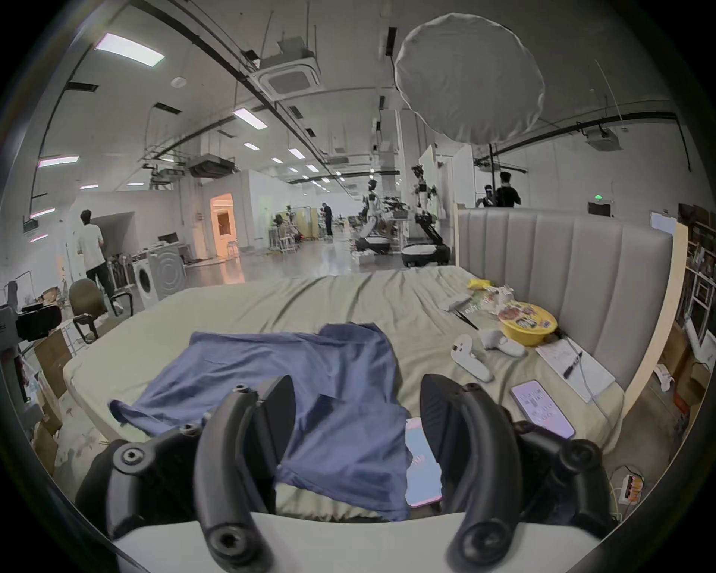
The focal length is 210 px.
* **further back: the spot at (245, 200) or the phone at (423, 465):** the spot at (245, 200)
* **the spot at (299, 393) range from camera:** 39cm
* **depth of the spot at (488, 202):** 302cm
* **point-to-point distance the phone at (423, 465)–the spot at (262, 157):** 892cm
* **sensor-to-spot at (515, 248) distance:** 64cm
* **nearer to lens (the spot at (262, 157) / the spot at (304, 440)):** the spot at (304, 440)
